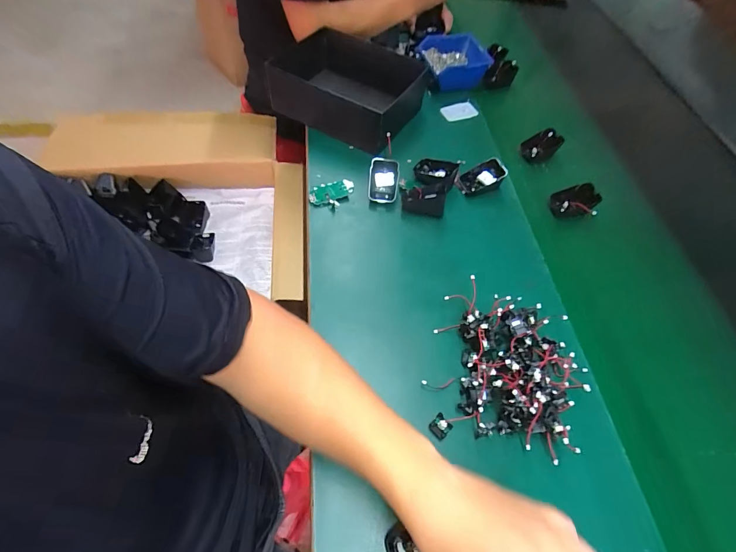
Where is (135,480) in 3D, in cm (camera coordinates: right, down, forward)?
(-17.0, 14.9, 26.9)

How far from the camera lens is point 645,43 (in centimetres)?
111.6

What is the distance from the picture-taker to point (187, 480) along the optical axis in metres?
0.34

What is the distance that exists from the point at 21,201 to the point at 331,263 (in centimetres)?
35.2

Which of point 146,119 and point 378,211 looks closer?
point 378,211

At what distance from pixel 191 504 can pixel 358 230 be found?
1.263ft

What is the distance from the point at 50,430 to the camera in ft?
0.66

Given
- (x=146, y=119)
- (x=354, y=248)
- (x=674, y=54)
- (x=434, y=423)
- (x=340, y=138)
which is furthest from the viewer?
(x=674, y=54)

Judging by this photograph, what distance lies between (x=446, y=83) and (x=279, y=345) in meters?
0.65

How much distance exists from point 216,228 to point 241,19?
1.429ft

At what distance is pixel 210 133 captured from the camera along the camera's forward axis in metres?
0.80

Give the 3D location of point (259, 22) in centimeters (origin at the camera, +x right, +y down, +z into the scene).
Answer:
(-21.9, -51.3, 74.4)

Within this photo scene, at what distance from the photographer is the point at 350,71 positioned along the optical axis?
2.455 feet

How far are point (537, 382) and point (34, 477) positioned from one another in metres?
0.42

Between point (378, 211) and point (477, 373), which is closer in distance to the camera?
point (477, 373)

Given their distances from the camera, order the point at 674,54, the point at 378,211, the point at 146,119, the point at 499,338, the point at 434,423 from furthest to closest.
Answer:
the point at 674,54 > the point at 146,119 > the point at 378,211 > the point at 499,338 > the point at 434,423

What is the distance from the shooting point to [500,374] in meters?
0.43

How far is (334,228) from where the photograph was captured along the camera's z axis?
0.56 meters

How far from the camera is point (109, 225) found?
0.845ft

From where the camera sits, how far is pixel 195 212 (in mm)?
790

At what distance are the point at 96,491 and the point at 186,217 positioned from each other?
657 millimetres

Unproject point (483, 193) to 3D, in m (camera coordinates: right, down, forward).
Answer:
(0.190, -0.136, 0.604)

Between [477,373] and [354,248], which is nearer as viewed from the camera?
[477,373]
